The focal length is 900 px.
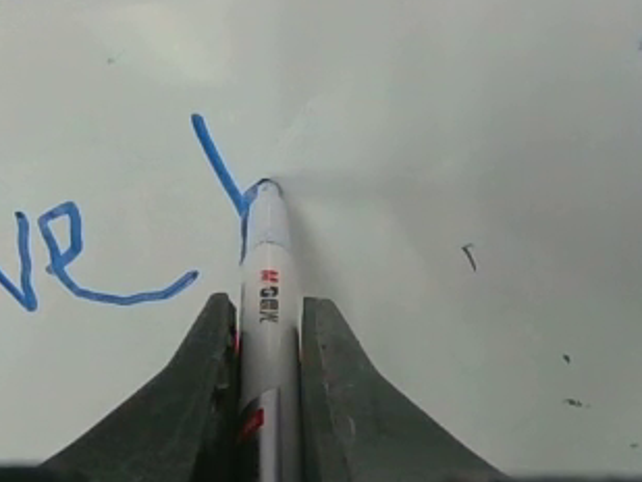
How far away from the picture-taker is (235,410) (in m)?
0.116

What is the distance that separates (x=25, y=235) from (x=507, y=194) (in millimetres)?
112

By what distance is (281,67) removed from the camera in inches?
7.17

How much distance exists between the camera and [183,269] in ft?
0.694

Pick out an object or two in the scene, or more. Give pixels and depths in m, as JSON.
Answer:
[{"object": "pen", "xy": [264, 273], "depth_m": 0.150}]

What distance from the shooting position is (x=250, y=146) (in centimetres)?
19.2

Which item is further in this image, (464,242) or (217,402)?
(464,242)

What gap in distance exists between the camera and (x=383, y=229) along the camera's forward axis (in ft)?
0.651

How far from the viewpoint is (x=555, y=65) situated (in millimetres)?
175

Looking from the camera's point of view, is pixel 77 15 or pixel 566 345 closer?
pixel 77 15

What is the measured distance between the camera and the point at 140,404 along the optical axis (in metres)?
0.096

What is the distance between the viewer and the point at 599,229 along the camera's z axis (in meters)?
0.192

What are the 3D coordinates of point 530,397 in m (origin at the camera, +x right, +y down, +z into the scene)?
(0.050, 0.037, 0.217)

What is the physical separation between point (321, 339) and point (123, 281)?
0.107 metres

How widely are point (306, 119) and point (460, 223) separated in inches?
1.59

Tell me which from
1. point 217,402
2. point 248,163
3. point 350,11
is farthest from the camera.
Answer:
point 248,163

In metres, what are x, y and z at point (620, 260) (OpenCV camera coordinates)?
(0.064, 0.004, 0.195)
